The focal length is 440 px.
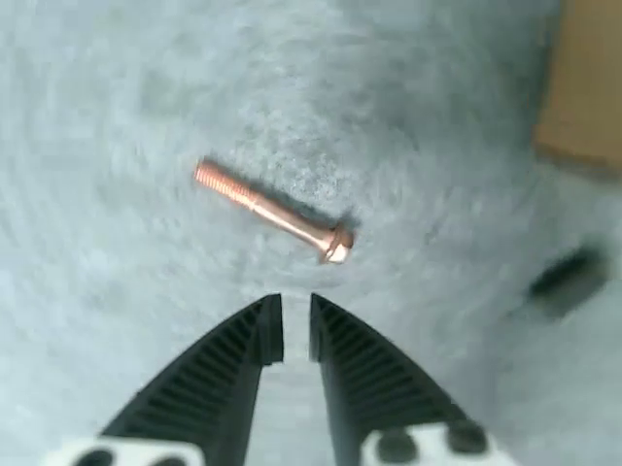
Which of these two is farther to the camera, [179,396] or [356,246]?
[356,246]

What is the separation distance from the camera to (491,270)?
0.210 meters

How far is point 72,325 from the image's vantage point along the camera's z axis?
21.6 cm

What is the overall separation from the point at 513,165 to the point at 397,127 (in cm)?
5.5

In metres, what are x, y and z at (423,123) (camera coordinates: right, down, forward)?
(0.048, -0.047, 0.187)

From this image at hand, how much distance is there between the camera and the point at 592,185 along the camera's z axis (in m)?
0.198

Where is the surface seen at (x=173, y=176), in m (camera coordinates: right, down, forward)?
(-0.060, -0.025, 0.192)

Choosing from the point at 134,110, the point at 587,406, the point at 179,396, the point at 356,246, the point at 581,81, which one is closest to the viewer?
the point at 179,396

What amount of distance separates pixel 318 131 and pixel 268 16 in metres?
0.048

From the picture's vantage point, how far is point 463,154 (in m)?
0.192

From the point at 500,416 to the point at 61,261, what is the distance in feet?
0.782

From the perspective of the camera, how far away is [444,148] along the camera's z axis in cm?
19.0

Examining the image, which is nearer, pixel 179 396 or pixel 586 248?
pixel 179 396

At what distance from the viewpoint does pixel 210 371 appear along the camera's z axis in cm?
9.7

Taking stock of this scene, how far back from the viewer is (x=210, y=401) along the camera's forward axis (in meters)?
0.089

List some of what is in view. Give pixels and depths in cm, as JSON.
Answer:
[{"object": "copper bolt", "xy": [271, 213], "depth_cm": 19.6}]

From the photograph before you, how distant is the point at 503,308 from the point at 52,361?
227mm

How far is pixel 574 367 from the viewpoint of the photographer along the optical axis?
230 millimetres
